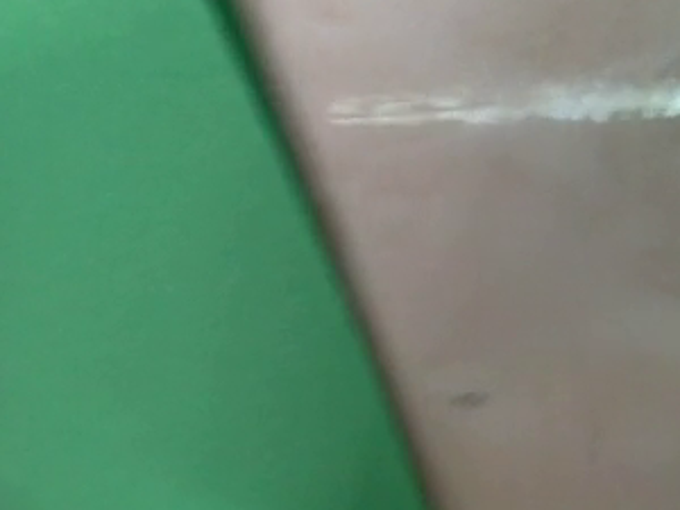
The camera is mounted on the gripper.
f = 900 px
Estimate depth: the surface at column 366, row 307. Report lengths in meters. Relative to the camera, the surface at column 366, row 307 sits at a depth of 0.092 m.
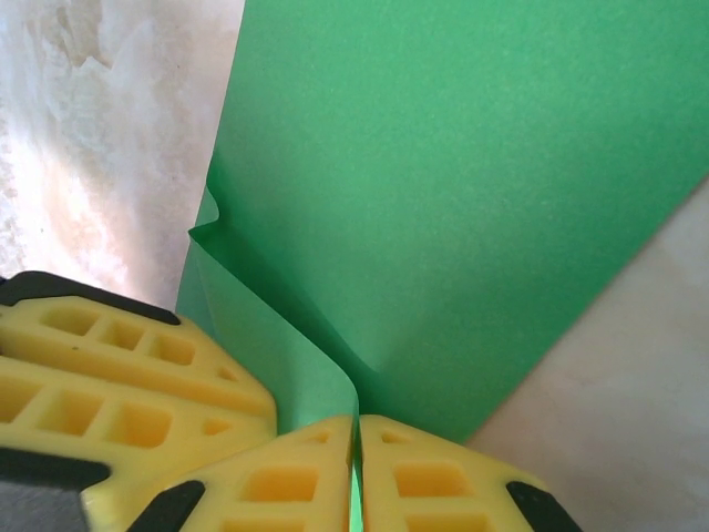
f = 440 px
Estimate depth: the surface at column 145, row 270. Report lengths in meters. Relative to the camera, the surface at column 145, row 270 sits at a depth of 0.161 m.
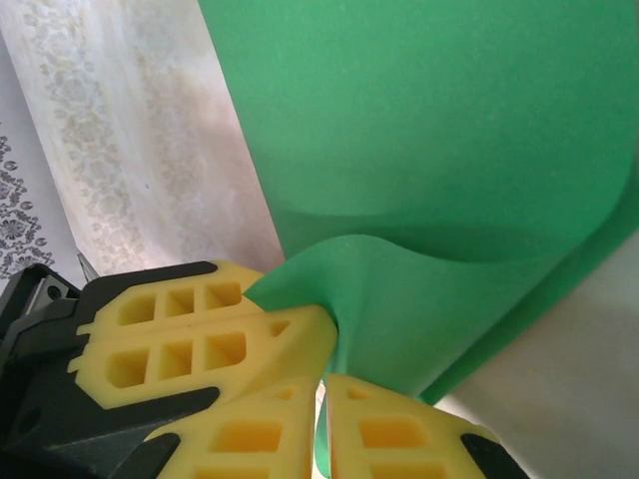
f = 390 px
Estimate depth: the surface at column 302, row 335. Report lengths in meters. Relative to the camera, the surface at column 302, row 335 sits at a depth of 0.097 m.
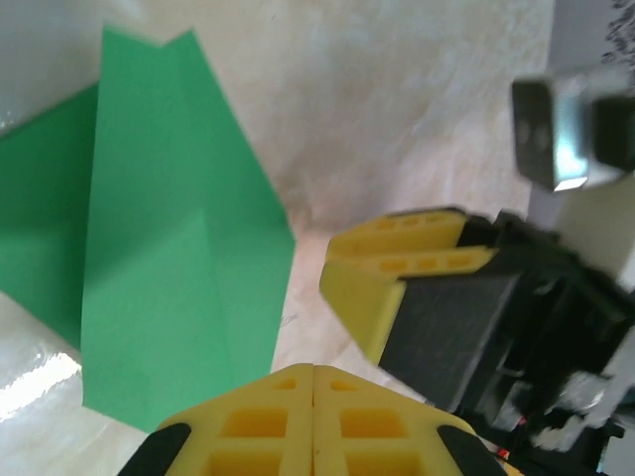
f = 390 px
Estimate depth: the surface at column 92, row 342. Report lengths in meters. Relative to the camera, the surface at column 92, row 342 sits at a depth of 0.130 m.
